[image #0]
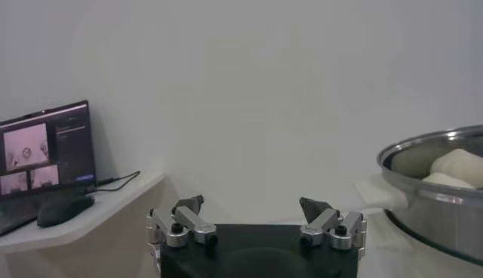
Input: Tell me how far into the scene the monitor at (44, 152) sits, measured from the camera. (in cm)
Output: ~72.0 centimeters.
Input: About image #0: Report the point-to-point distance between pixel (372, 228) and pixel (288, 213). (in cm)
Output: ~34.8 centimeters.
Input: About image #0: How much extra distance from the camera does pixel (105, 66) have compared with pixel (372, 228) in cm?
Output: ~35.9 centimeters.
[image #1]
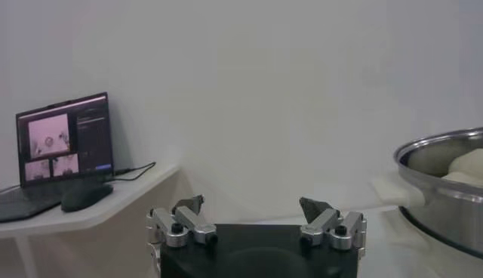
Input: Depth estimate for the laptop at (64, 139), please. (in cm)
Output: ~75.2 centimeters.
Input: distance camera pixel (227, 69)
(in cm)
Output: ~68.0 centimeters.
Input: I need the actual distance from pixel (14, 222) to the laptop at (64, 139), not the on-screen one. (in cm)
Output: ~33.0 centimeters.
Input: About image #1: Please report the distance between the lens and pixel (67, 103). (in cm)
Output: ~75.6 centimeters.
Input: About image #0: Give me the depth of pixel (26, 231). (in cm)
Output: ~44.5 centimeters.
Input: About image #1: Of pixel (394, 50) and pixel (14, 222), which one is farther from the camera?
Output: Pixel (394, 50).
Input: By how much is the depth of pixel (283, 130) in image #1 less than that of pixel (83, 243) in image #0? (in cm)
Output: 12.8 centimeters.
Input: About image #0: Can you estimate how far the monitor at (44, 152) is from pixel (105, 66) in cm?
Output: ~30.8 centimeters.
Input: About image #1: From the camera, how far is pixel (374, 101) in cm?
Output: ~62.1 centimeters.
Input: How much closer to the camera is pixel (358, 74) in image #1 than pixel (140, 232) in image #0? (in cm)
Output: 14.5 centimeters.
